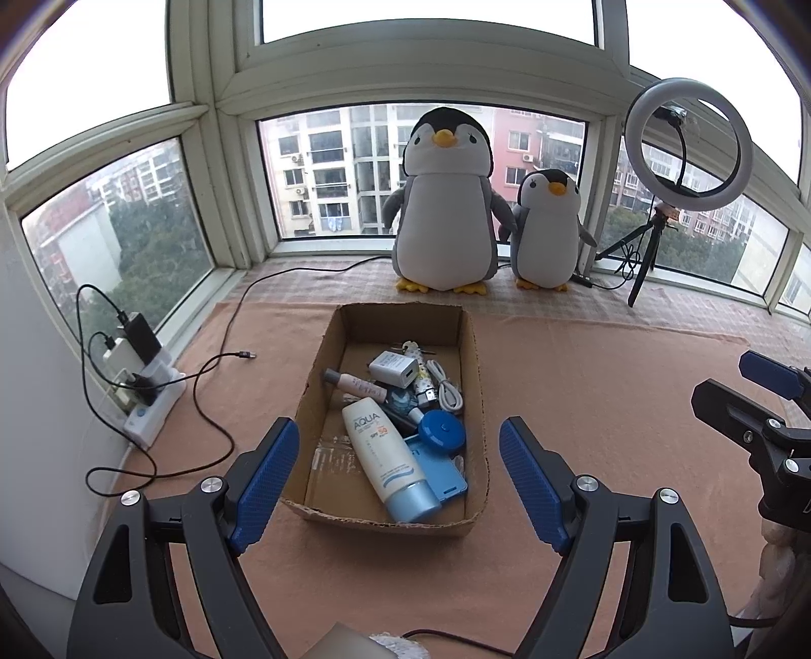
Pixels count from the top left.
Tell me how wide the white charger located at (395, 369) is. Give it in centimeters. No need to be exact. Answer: 4 centimeters
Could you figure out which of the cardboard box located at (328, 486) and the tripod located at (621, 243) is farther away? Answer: the tripod
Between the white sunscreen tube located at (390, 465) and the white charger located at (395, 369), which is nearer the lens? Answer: the white sunscreen tube
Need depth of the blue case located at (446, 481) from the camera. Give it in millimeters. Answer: 269 millimeters
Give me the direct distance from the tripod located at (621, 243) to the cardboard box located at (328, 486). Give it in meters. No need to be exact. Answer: 0.66 meters
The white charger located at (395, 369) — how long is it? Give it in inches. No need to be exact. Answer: 2 inches
